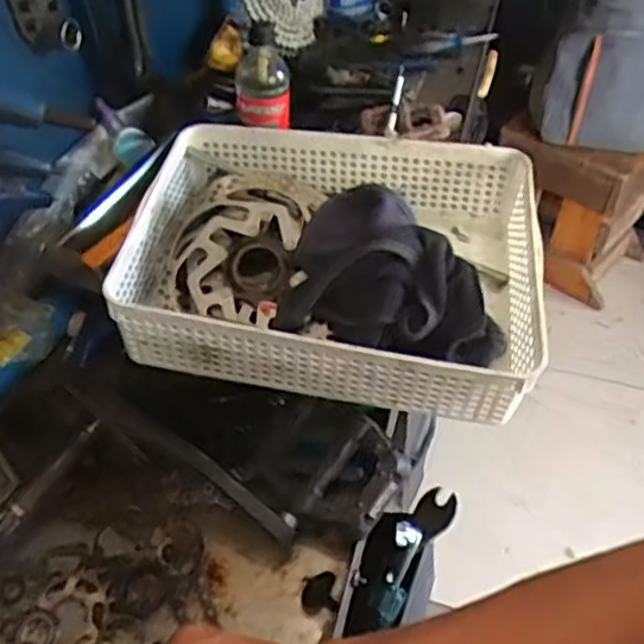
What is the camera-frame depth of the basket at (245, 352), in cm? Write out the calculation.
Opposite edges: (102, 282), (547, 349)
True span across the line of sight: about 38.6 cm
Span in the image = sqrt((547 - 102)^2 + (349 - 282)^2) = 450 px
Focal length: about 710 px
Distance = focal length * true span / span in the image = 710 * 38.6 / 450 = 60.9 cm
